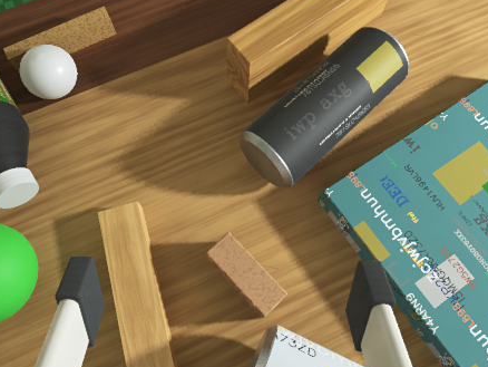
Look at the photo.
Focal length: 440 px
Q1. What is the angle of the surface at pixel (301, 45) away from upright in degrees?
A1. 0 degrees

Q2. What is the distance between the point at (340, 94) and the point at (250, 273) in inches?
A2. 5.4 inches

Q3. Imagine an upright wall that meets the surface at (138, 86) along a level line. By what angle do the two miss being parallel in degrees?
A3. 90 degrees

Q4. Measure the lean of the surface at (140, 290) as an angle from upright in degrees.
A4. 90 degrees

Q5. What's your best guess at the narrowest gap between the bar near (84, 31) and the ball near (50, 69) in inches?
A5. 0.2 inches

